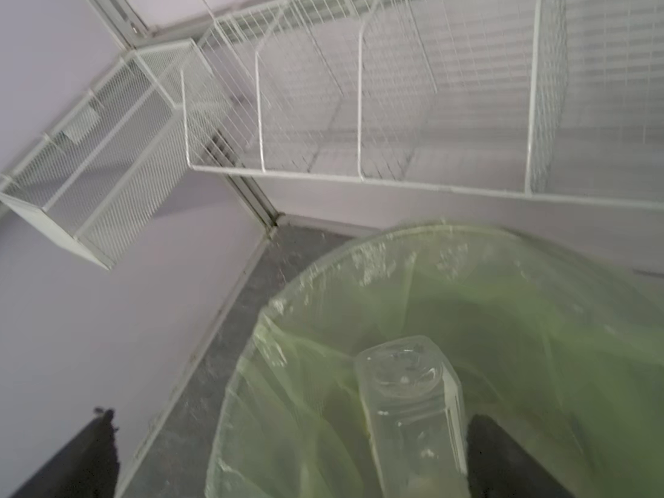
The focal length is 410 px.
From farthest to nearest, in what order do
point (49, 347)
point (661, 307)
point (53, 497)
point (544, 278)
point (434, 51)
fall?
point (49, 347), point (434, 51), point (544, 278), point (661, 307), point (53, 497)

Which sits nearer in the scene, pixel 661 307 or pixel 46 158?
pixel 661 307

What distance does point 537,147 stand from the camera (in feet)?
0.836

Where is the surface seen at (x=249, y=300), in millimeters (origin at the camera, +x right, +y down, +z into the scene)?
(-151, 83, 725)

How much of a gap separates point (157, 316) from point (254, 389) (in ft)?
1.494

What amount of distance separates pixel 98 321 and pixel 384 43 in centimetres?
54.5

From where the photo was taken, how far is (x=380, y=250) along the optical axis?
1.029 feet

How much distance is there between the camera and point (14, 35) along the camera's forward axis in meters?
0.453

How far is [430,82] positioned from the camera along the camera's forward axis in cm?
42.9

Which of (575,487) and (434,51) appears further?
(434,51)

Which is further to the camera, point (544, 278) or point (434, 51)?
point (434, 51)

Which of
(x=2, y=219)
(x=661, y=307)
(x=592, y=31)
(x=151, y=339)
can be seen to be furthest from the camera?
(x=151, y=339)

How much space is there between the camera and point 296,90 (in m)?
0.518

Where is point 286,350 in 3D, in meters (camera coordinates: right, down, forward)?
(-0.037, 0.071, 0.319)

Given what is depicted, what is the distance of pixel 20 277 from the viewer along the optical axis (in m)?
0.505

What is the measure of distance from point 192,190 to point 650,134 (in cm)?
61.7

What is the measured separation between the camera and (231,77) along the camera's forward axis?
21.21 inches

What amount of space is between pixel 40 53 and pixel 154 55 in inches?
5.69

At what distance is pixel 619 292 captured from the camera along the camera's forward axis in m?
0.227

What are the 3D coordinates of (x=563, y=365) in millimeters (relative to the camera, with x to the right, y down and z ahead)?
(144, 67, 283)

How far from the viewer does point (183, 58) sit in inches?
19.26

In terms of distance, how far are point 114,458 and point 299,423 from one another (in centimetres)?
25.1

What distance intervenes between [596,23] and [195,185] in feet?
1.942
